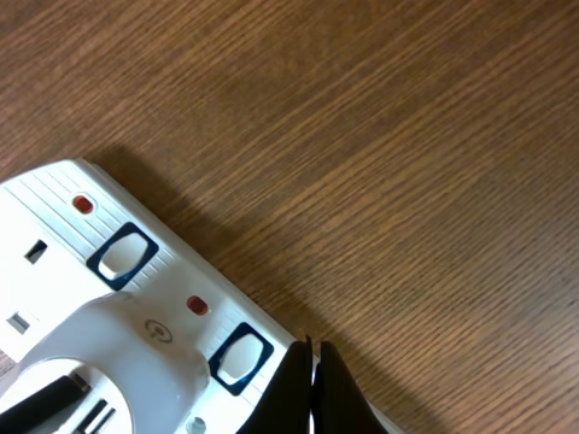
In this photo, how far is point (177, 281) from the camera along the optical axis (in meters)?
0.142

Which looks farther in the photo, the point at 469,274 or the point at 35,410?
the point at 469,274

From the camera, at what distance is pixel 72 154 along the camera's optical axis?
0.543 feet

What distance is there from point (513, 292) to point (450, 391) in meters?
0.047

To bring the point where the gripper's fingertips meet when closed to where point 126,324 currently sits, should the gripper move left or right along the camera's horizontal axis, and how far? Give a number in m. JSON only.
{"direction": "left", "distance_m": 0.051}

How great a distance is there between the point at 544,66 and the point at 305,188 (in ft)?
0.347

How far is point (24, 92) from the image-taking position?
16.7cm

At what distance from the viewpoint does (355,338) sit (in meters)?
0.156

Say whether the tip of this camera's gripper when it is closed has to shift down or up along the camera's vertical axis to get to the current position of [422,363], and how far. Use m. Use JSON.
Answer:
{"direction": "down", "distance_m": 0.024}

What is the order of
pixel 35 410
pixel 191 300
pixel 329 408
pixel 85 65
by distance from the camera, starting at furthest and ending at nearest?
pixel 85 65 > pixel 191 300 > pixel 35 410 > pixel 329 408

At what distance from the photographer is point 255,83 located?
0.159m

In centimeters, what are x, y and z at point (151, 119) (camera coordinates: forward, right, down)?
(16.2, -5.6, -4.0)

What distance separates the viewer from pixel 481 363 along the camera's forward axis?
15.0 cm

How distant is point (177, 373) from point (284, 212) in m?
0.072

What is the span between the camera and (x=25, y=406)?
0.091 m

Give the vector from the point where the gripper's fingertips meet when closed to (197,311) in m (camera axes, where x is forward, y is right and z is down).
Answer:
(0.046, -0.038, -0.001)

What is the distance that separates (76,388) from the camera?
0.331 feet

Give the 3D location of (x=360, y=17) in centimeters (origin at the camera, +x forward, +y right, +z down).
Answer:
(15.4, 2.8, -8.0)

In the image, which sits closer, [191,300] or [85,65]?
[191,300]

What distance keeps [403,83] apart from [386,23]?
2.5cm

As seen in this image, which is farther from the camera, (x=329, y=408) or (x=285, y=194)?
(x=285, y=194)

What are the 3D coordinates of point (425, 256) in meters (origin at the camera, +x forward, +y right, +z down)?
(0.152, 0.054, 0.016)

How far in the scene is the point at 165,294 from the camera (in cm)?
14.0

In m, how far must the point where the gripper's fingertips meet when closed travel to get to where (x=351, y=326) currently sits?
0.065

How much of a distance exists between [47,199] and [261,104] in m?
0.085

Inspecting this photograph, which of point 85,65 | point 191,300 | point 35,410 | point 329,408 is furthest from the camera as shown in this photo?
point 85,65

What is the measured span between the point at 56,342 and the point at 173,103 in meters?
0.098
